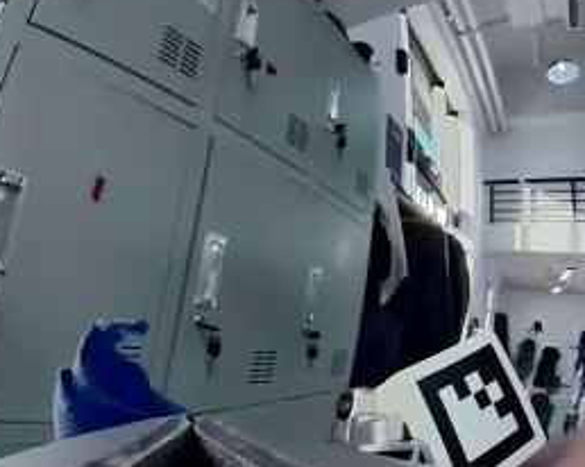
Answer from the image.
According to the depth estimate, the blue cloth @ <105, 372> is 131 millimetres from the camera.
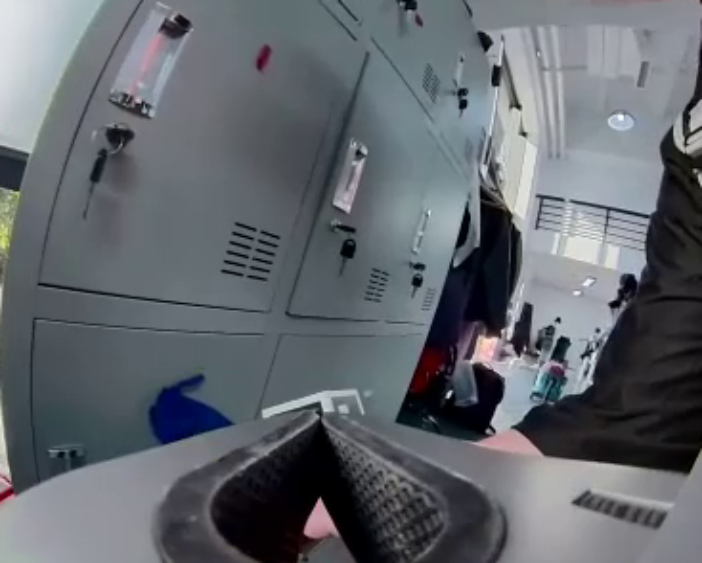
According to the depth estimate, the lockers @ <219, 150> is 256 millimetres from the camera.
